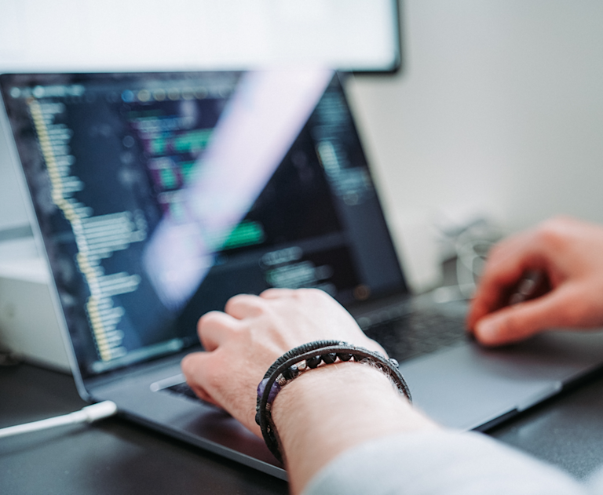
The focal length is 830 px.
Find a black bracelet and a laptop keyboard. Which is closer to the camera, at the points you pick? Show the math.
Black bracelet: pixel (310, 362), depth ≈ 40.8 cm
Laptop keyboard: pixel (392, 338), depth ≈ 56.7 cm
Compare the depths: 40.8 < 56.7
Closer to the camera: black bracelet
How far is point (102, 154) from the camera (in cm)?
54.1
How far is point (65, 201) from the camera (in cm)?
51.6
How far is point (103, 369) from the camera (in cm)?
50.6
